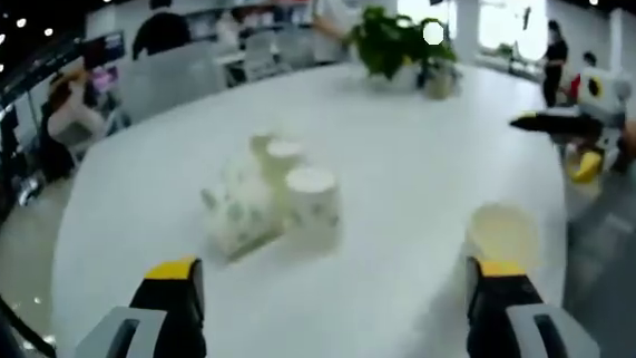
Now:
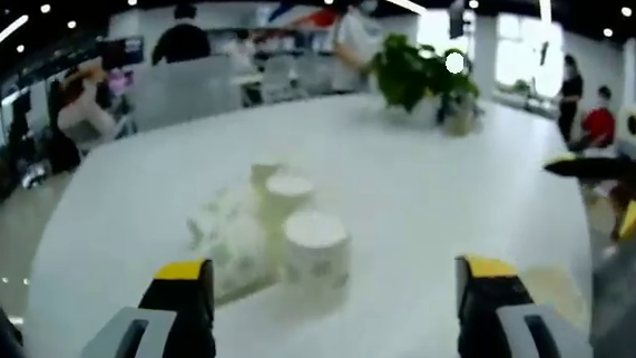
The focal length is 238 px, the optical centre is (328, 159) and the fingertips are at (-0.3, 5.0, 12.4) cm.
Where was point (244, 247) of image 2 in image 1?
[254, 203]
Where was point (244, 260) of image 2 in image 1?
[254, 215]
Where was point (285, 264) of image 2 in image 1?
[289, 213]
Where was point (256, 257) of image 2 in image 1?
[264, 211]
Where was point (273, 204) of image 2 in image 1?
[273, 166]
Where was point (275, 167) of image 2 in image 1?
[269, 137]
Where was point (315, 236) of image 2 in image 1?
[312, 185]
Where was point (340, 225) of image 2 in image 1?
[330, 175]
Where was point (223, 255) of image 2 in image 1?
[236, 213]
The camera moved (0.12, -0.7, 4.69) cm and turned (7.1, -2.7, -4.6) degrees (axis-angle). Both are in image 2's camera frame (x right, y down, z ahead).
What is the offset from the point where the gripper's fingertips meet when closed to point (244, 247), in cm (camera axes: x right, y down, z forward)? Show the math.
Match in image 1: (254, 203)
Lens distortion: too large to triangulate
Depth ≈ 19.0 cm
Right of the camera ≈ -7.4 cm
Down from the camera ≈ 7.7 cm
From the fingertips = (right, down, depth) - fingertips = (-7.4, 7.7, 19.0) - (-0.3, 5.0, 12.4) = (-7.1, 2.7, 6.6) cm
Is that point where the fingertips would close? no
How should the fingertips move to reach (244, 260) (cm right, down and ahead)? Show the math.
Match in image 1: (254, 215)
Lens distortion: too large to triangulate
Depth ≈ 18.5 cm
Right of the camera ≈ -7.3 cm
Down from the camera ≈ 8.8 cm
From the fingertips = (right, down, depth) - fingertips = (-7.3, 8.8, 18.5) - (-0.3, 5.0, 12.4) = (-7.0, 3.8, 6.1) cm
Is that point where the fingertips would close? no
